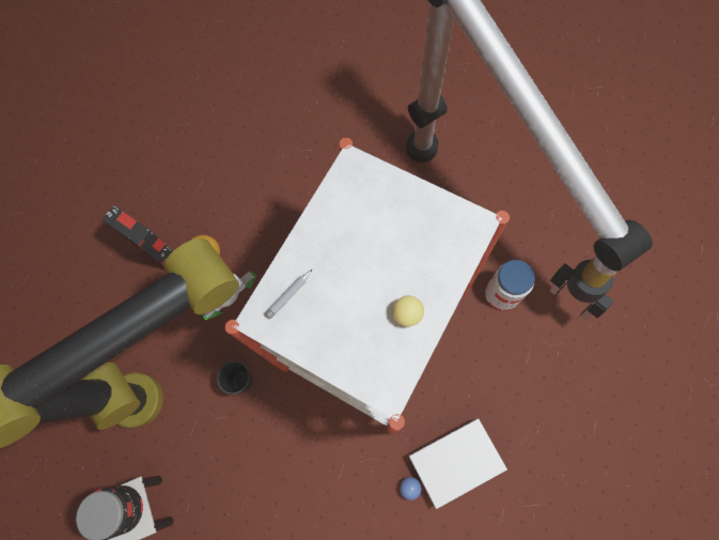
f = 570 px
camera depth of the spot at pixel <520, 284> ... 113.2 cm
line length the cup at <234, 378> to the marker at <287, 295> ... 51.2 cm
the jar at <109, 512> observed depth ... 98.4 cm
